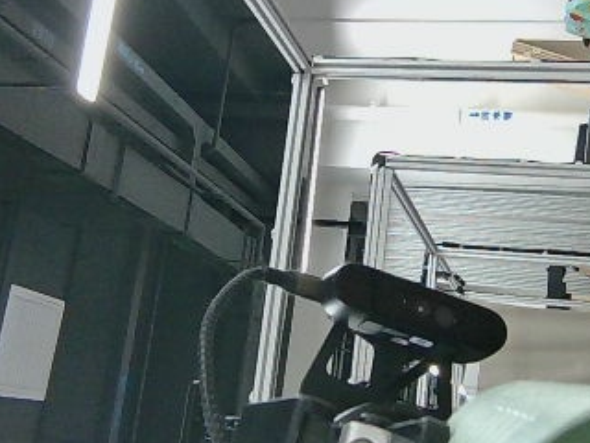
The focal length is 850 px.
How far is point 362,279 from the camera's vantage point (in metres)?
0.382

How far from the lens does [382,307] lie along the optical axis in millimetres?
381

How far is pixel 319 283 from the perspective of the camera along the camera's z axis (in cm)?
39.6

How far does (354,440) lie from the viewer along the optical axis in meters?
0.244

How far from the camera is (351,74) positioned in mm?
1557

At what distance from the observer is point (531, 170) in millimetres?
2193

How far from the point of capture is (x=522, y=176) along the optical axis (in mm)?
2222
